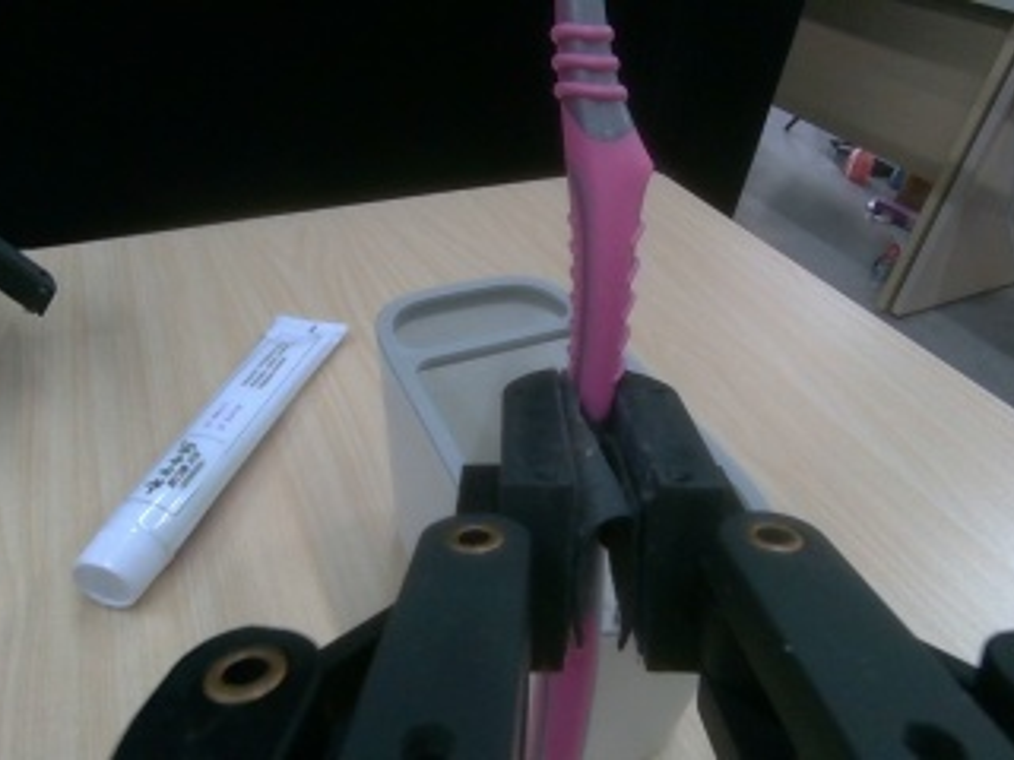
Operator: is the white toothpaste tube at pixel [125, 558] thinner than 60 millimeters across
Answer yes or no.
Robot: yes
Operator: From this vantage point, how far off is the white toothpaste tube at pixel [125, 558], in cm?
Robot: 25.8 centimeters
